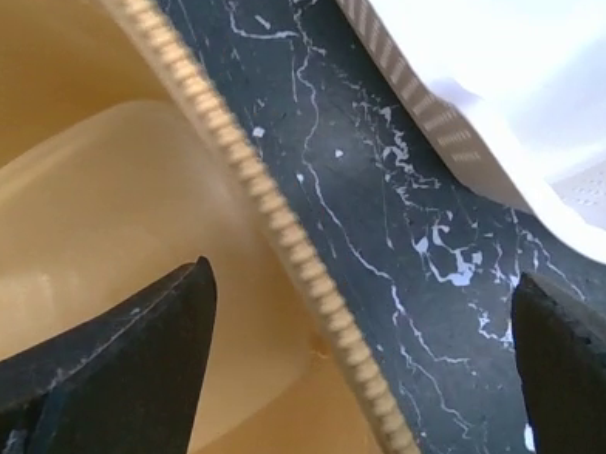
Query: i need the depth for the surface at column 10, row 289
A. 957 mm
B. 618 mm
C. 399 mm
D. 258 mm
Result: C. 399 mm
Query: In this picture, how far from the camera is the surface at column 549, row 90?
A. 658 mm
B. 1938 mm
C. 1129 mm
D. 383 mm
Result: D. 383 mm
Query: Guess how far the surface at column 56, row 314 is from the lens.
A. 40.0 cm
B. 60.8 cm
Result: A. 40.0 cm
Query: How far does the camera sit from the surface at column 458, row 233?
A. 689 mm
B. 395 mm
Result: B. 395 mm
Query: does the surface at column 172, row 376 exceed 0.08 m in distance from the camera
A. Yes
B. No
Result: A. Yes
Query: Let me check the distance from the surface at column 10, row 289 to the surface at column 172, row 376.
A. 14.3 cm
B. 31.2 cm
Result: B. 31.2 cm
